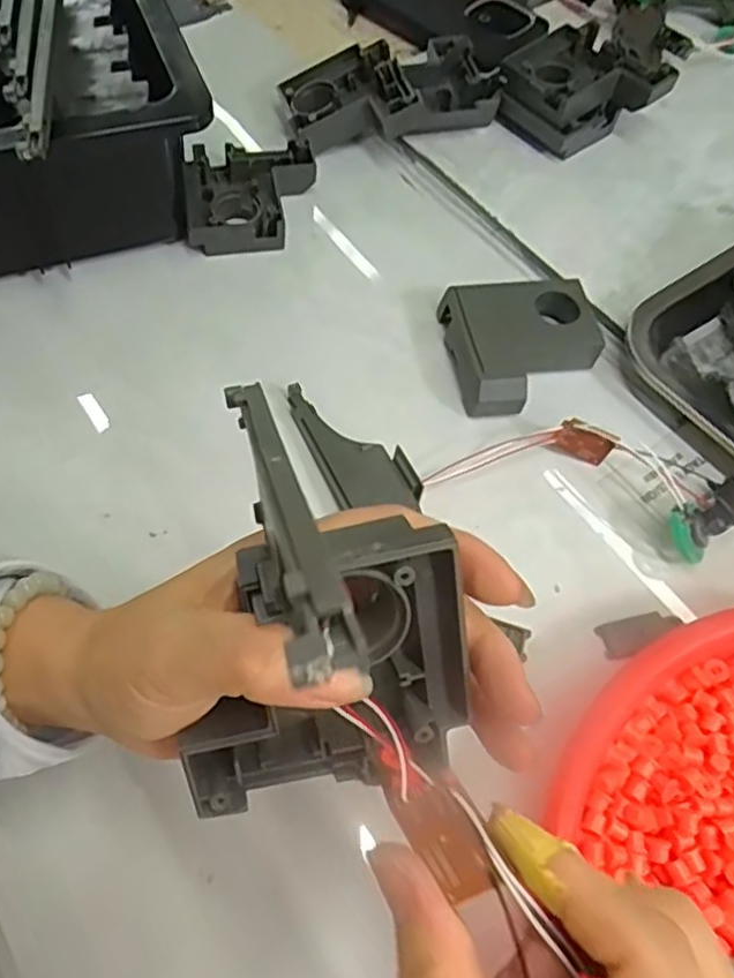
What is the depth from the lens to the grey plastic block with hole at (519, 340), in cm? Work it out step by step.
Opposite edges: (444, 346), (604, 346)
True span across the line of sight ~ 8.5 cm
Apparent span = 604 - 444 = 160 px
Focal length ~ 720 px
Depth = focal length * true span / apparent span = 720 * 8.5 / 160 = 38.2 cm
